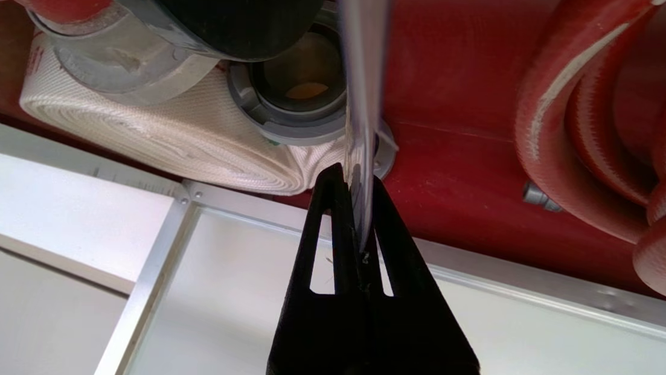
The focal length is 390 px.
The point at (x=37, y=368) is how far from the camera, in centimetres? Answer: 62.0 centimetres
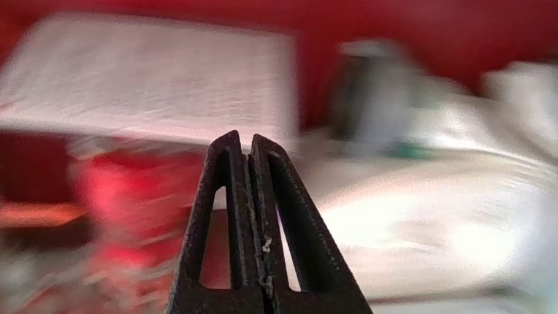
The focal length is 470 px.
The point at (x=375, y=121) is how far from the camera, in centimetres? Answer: 39.4 centimetres
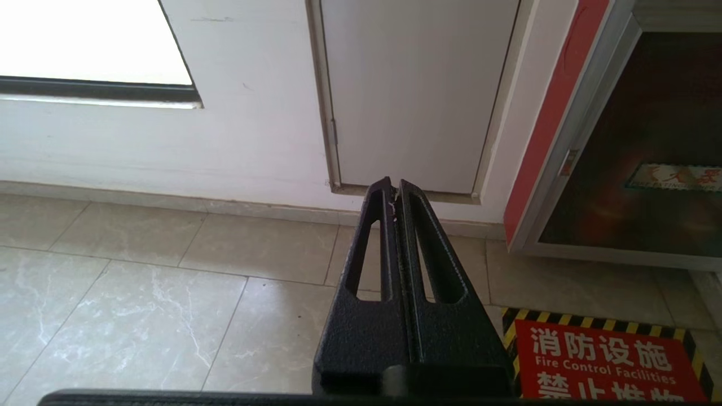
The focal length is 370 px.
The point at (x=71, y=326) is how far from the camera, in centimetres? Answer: 126.7 centimetres
